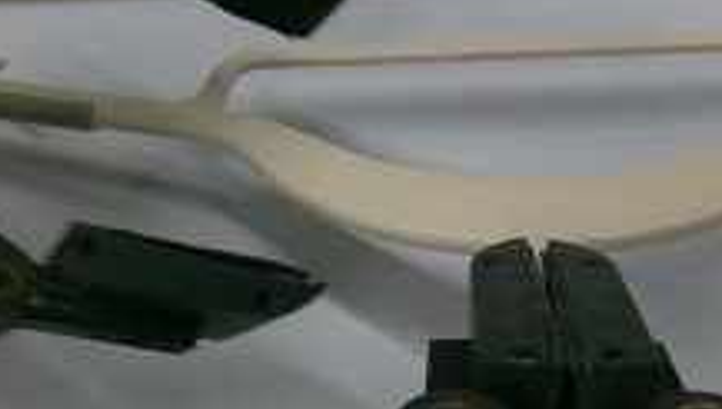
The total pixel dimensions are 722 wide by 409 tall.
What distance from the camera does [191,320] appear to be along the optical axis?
0.415 ft

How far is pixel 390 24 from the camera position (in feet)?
0.68

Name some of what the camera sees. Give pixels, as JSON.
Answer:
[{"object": "hanger", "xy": [520, 207]}]

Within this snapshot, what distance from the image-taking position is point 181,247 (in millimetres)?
121

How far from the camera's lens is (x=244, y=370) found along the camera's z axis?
16.2 cm

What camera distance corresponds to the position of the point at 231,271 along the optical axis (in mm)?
122

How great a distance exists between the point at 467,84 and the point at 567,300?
11.7 centimetres

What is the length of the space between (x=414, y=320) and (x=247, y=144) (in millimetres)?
51

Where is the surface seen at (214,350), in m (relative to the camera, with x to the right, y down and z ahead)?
(-0.032, 0.033, 0.166)

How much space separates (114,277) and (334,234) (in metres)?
0.07

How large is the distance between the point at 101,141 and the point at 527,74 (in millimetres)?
116

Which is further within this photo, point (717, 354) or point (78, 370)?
point (78, 370)

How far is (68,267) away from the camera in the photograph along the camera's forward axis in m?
0.11

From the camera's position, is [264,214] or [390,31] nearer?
[264,214]

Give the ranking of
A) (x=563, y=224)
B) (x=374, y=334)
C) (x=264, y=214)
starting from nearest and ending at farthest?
1. (x=563, y=224)
2. (x=374, y=334)
3. (x=264, y=214)

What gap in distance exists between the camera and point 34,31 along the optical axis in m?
0.24

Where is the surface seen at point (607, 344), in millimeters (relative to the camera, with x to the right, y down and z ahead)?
(26, 14, 71)

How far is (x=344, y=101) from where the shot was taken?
0.20 metres
